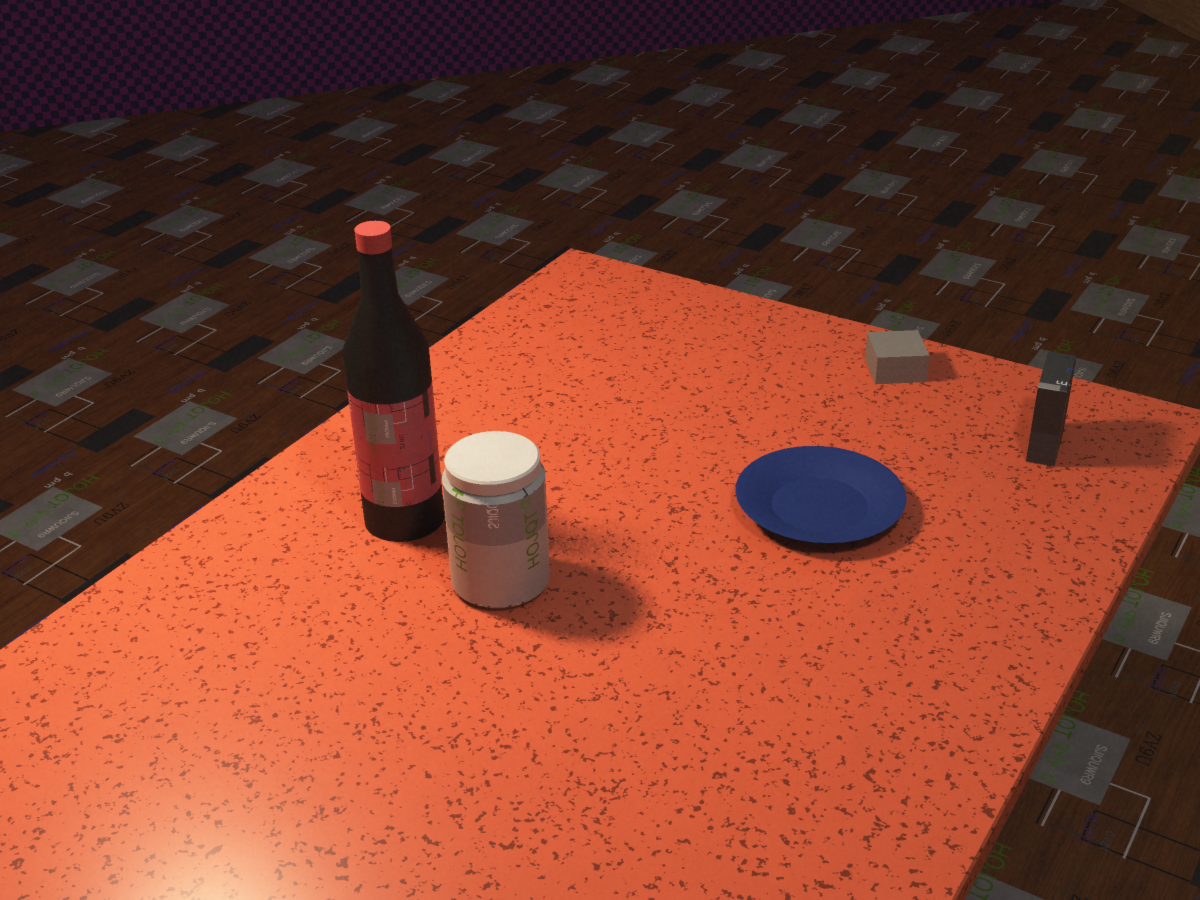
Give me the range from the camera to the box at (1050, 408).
around 1.47 m
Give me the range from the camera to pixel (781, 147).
around 4.16 m
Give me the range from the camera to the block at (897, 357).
around 1.62 m
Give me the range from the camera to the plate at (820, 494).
around 1.46 m
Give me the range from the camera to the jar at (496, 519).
around 1.27 m
